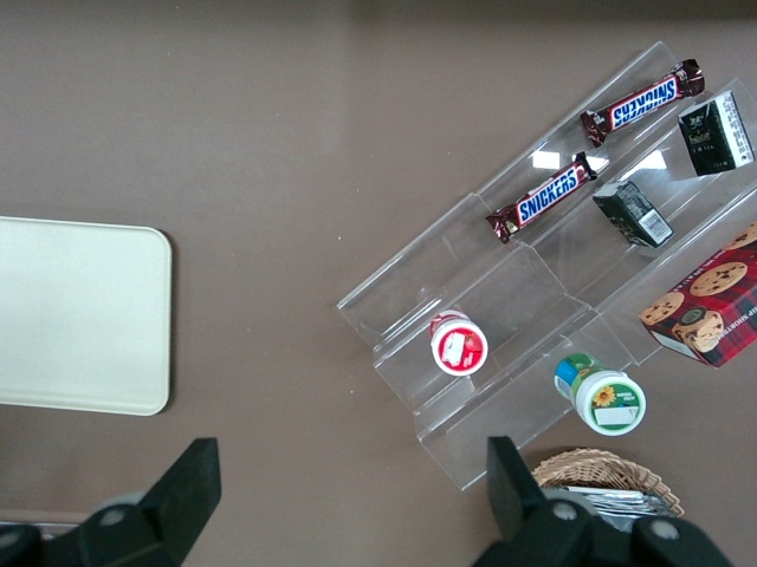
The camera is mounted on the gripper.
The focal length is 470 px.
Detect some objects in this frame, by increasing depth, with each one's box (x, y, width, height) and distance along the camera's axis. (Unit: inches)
- white green-label jar: [555, 353, 91, 83]; 14.6 in
- white red-label jar: [429, 309, 60, 67]; 16.0 in
- chocolate candy bar: [593, 181, 80, 67]; 19.0 in
- chocolate candy bar: [486, 152, 110, 91]; 20.6 in
- round wicker basket: [532, 449, 152, 67]; 23.4 in
- clear acrylic tiered shelf: [338, 43, 419, 445]; 23.5 in

